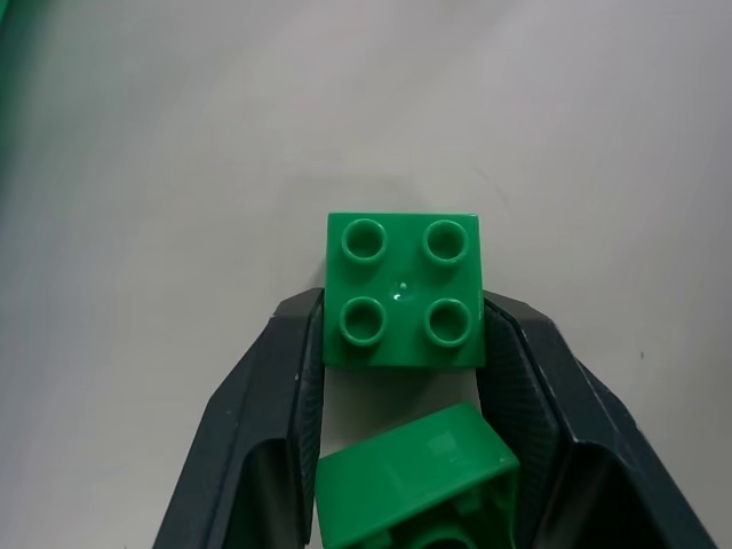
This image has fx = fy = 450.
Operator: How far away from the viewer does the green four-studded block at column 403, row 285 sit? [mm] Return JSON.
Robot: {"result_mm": 90}
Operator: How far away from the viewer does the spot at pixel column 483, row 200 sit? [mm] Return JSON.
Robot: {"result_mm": 109}
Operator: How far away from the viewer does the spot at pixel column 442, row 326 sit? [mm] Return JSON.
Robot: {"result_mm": 89}
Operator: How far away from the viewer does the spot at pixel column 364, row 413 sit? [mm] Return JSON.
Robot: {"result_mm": 98}
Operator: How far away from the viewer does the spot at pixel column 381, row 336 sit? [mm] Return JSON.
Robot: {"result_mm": 86}
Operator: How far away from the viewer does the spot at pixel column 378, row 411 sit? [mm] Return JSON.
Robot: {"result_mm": 98}
